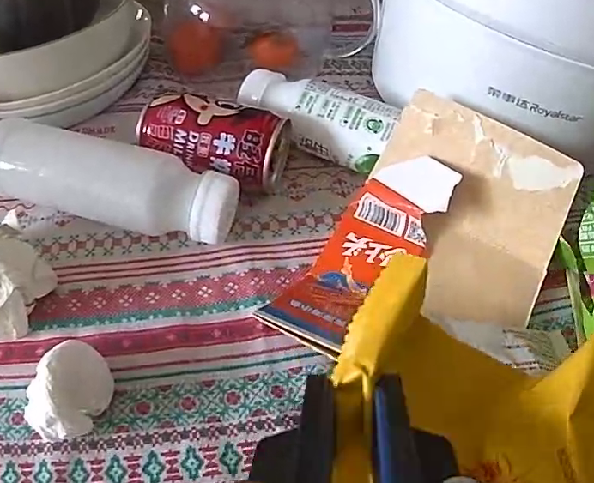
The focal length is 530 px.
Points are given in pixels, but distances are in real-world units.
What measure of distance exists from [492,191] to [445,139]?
0.04 m

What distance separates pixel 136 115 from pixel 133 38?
6.0 cm

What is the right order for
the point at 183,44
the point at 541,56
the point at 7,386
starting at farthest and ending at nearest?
the point at 183,44
the point at 541,56
the point at 7,386

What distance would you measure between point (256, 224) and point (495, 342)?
0.512 ft

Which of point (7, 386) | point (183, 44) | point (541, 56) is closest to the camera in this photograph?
point (7, 386)

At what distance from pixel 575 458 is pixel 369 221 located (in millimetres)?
209

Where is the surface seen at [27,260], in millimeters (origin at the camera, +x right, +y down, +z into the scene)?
(-140, 9, 247)

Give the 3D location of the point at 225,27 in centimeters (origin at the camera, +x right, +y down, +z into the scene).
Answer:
(-5.7, -16.3, 37.7)

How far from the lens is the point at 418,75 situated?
0.34 metres

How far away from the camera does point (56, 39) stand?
0.33 metres

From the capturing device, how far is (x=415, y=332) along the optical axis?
0.462ft

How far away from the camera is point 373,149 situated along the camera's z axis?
1.053 feet

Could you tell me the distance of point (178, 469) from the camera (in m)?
0.22

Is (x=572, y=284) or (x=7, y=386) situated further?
(x=572, y=284)

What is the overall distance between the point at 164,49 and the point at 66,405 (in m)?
0.29

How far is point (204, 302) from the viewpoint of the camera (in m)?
0.28

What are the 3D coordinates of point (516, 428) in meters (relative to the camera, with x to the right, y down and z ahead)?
(0.058, 0.050, 0.127)

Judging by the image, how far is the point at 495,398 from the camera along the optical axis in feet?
0.44

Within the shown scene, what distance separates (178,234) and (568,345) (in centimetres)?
24.1

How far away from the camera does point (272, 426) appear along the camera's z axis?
238 millimetres

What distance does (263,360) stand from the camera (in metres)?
0.26

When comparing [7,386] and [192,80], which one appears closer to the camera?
[7,386]

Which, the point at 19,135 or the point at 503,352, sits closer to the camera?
the point at 503,352
